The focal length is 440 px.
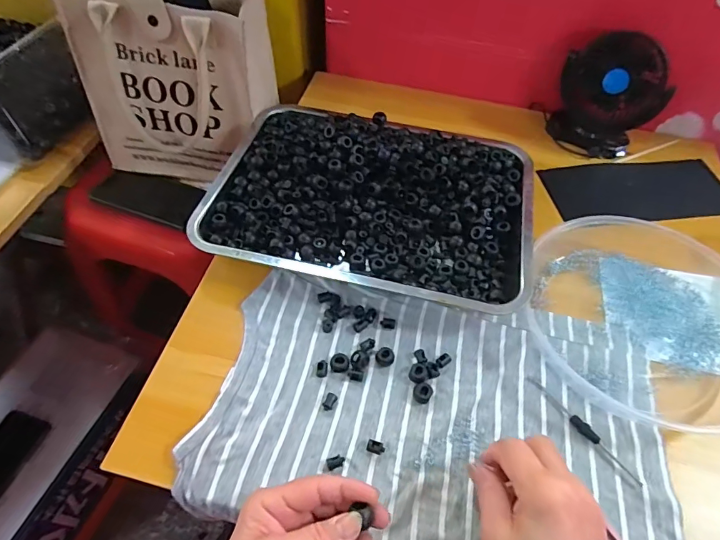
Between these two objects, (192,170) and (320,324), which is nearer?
(320,324)

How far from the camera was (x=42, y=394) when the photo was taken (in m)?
0.698

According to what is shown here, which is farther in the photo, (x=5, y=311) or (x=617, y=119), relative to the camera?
(x=5, y=311)

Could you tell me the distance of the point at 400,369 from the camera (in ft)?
1.327

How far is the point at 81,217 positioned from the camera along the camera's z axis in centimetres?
60.9

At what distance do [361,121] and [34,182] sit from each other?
0.453m

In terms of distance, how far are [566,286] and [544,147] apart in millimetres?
238

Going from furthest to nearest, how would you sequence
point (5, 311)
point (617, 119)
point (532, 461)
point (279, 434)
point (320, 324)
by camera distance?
point (5, 311), point (617, 119), point (320, 324), point (279, 434), point (532, 461)

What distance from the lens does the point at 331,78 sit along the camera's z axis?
0.672 m

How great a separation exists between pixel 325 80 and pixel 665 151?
0.494 m

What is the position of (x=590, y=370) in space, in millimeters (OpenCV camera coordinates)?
(215, 94, 408)

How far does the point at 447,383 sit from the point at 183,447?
0.229m

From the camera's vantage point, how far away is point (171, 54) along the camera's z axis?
52.5cm

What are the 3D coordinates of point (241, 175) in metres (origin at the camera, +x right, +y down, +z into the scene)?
(-0.133, -0.106, 0.492)

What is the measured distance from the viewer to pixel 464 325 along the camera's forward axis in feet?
1.421

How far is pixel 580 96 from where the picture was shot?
22.21 inches

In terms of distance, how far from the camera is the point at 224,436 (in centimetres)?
36.6

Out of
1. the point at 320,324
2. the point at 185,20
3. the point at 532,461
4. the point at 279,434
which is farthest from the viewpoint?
the point at 185,20

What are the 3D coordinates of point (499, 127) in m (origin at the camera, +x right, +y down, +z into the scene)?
(0.202, -0.208, 0.635)

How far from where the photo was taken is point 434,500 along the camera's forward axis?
13.51 inches

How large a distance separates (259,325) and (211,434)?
106mm

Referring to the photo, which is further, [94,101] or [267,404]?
[94,101]

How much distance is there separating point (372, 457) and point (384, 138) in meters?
0.339
